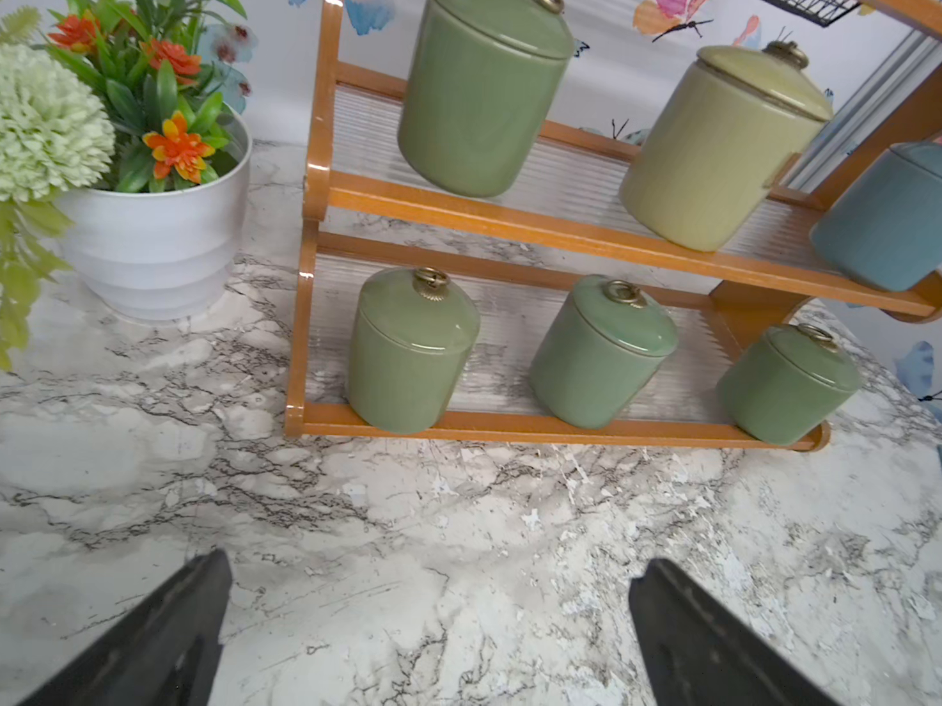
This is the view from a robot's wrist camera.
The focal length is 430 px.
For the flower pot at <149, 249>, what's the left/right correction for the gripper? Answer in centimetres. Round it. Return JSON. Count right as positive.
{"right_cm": -16}

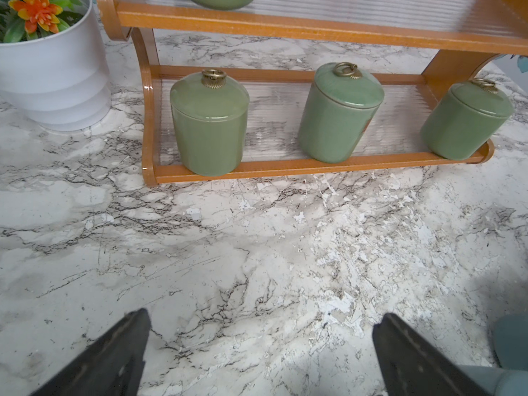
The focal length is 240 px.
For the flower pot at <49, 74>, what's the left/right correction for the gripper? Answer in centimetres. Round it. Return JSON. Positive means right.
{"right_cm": -20}

